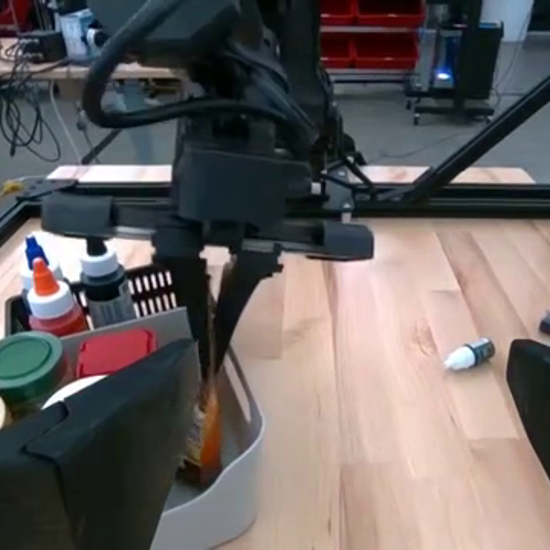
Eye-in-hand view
- Turning the picture 90 degrees anticlockwise into portrait, which half would hold the green-lidded jar, the bottom or top?
= bottom
- Which image half, left or right, should the arm drop a lid in so it is on the other side from the orange-capped bottle at pixel x=58, y=320?
= right
- If I widen the canvas only on the side opposite where the orange-capped bottle at pixel x=58, y=320 lies relative to the gripper, do I extend the left or right edge?
= right
- To tow the green-lidded jar toward the nearer side edge of the picture, do you pull it right?
= no
